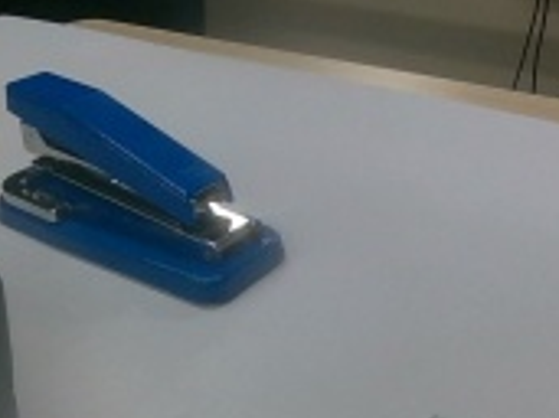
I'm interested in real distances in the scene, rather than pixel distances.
From pixel (4,226) to pixel (387,164) it is 7.4 in.
Pixel (99,194) appears at a camera distance of 11.5 in.
The picture puts pixel (541,37) at a depth of 57.8 in.
The z-distance from the camera to pixel (449,230) is 12.1 in.
The actual distance between pixel (99,194) and pixel (449,230) is close to 5.8 in.
Comparing pixel (318,122) and pixel (4,226), the more distant object is pixel (318,122).
Measured in 3D, the distance from pixel (478,351) to pixel (318,122) is 8.5 in.
